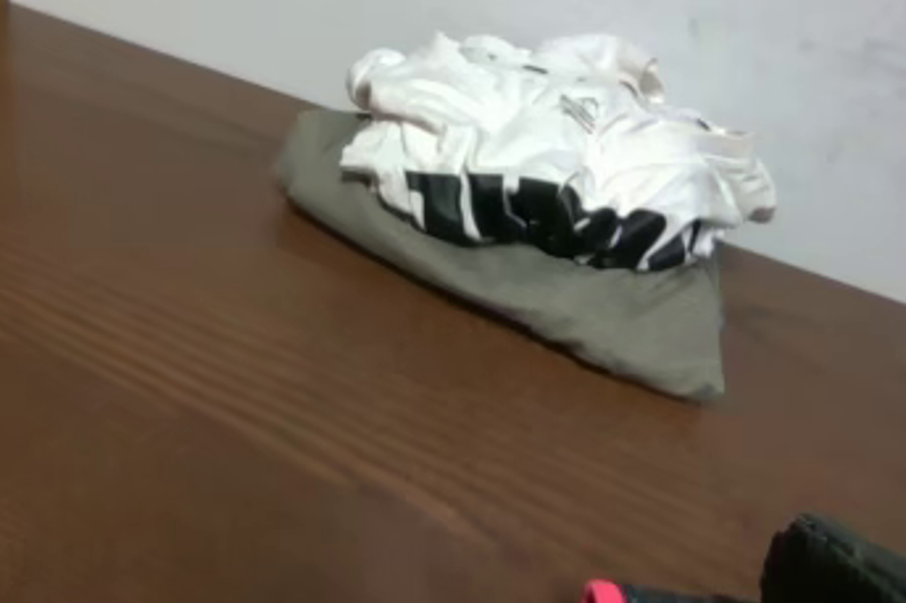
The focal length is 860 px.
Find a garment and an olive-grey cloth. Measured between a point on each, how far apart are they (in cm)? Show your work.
Garment: at (530, 148), depth ≈ 43.5 cm
Olive-grey cloth: at (630, 319), depth ≈ 42.7 cm
Gap across the image ≈ 9.9 cm
Depth gap = 43.5 - 42.7 = 0.8 cm
Total distance = √(gap across the image² + depth gap²) = √(9.9² + 0.8²) = 9.9 cm
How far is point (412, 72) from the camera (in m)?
0.477
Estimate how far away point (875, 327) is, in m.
0.532
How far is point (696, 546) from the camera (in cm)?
34.4
